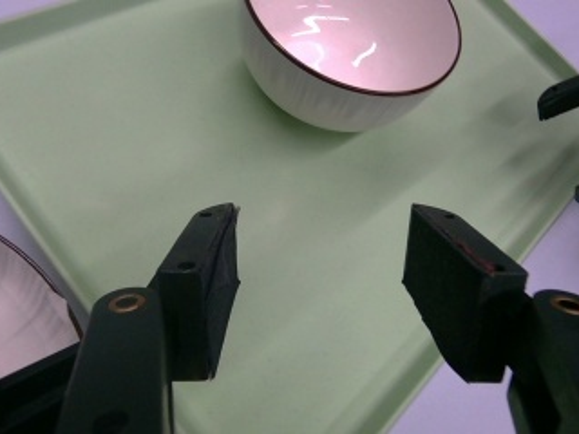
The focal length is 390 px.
Prompt: Can you estimate how far the bowl at <351, 55> is from the point at <76, 172> (centimetres)?
Response: 16.9

Prompt: Camera-wise, the bowl at <351, 55> or the point at <15, 413>, which is closer?
Response: point at <15, 413>

Prompt: which is deeper the point at <35, 405> or the point at <76, 172>
Response: point at <76, 172>

Prompt: I need the depth offset of the point at <420, 98> relative to the point at <40, 335>, please. In centimetres, please.
Response: 3.9

Prompt: How far away does the point at <17, 149> sit from the point where this was shot (centimetres)?
Response: 18.1

Prompt: Say how far the point at <35, 405> is from the point at <362, 353>. In centimetres, please.
Response: 15.6

Prompt: The point at <362, 353> — depth (centimetres)?
Response: 19.3

